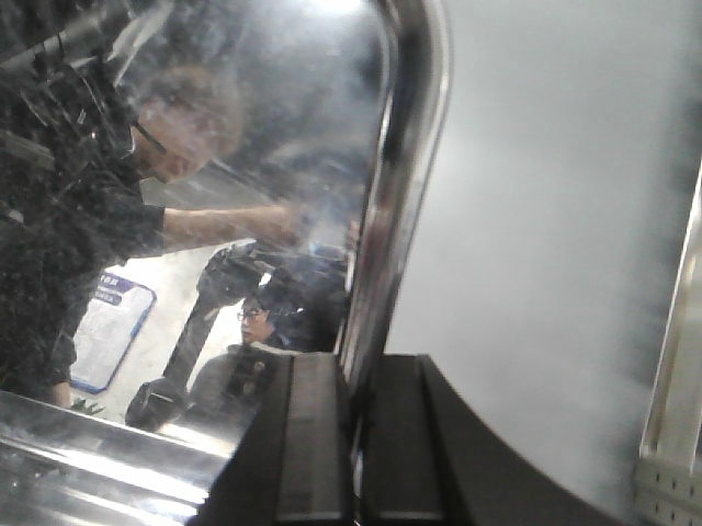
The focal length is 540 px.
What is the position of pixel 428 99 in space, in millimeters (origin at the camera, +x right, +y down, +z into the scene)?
(32, -60, 223)

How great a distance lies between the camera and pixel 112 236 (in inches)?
7.74

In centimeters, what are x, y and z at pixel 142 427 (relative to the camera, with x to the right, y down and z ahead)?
(-7.9, 7.0, 20.8)

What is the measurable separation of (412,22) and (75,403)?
0.18 meters

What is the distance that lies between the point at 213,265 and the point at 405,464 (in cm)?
13.3

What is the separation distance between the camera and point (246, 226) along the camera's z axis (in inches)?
7.79

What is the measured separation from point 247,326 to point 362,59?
10.2 centimetres

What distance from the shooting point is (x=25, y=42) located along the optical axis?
182 mm

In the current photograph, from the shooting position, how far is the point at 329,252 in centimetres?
19.1

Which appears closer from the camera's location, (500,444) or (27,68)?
(500,444)

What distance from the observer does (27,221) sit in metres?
0.19

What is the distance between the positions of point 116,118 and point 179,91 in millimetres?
24

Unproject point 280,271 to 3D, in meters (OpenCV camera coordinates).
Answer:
(-0.025, 0.009, 0.196)

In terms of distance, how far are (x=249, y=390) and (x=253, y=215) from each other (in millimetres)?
66

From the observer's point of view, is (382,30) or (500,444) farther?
(382,30)

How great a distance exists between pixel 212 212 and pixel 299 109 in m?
0.05

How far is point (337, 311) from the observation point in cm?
19.3

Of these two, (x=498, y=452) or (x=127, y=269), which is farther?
(x=127, y=269)

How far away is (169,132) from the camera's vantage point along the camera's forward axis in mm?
191

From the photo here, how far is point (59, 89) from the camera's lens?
0.18m

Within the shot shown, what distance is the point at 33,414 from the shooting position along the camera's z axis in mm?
206
